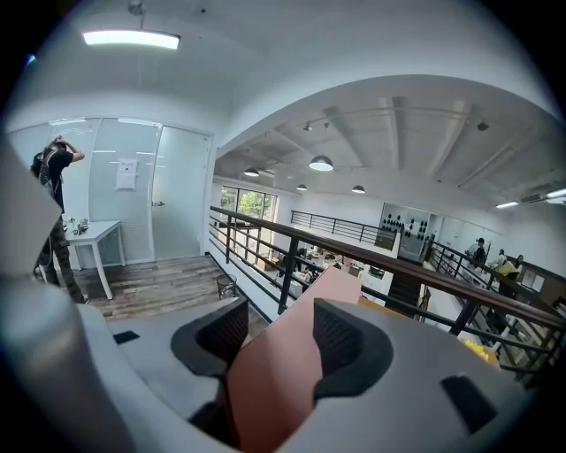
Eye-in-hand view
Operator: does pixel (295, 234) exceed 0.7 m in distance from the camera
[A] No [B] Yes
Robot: B
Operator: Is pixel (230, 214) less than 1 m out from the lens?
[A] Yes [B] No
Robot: B
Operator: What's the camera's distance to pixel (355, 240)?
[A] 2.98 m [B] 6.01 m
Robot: B
